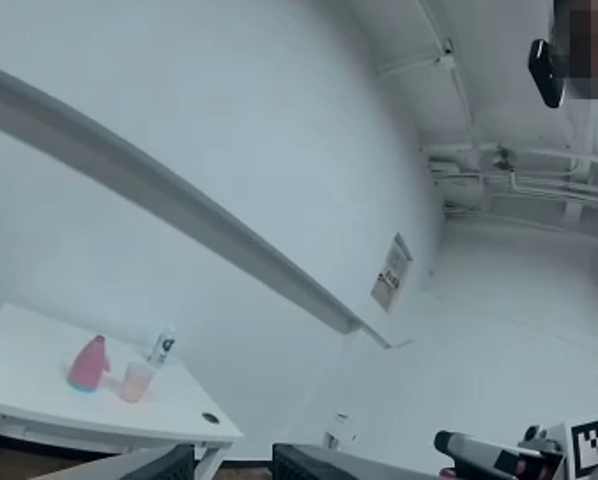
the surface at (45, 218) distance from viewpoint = 0.750 m.
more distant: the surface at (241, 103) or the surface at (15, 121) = The surface at (241, 103).
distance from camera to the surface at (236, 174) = 1.170 m.
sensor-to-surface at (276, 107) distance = 1.307 m.
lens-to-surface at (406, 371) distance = 2.292 m.
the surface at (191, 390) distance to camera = 0.839 m.
